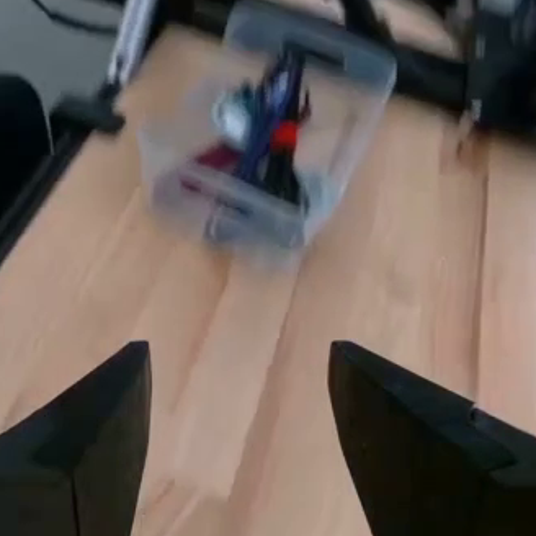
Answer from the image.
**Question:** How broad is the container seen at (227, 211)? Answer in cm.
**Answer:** 16.7 centimetres

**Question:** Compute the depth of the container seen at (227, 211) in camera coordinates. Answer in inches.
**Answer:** 15.4 inches

